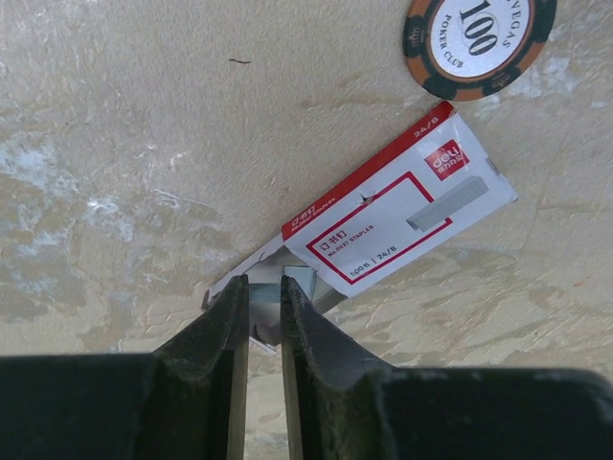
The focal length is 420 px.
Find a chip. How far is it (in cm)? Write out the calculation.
Position in the image: (474, 40)
Opposite edges: (403, 50), (541, 50)
Apparent size = 541 − 403 = 138 px
Actual size ≈ 3.9 cm
Distance = focal length × actual size / apparent size = 420 × 3.9 / 138 = 11.9 cm
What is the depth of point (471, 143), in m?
0.123
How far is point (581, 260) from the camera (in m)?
0.165
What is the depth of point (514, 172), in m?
0.142
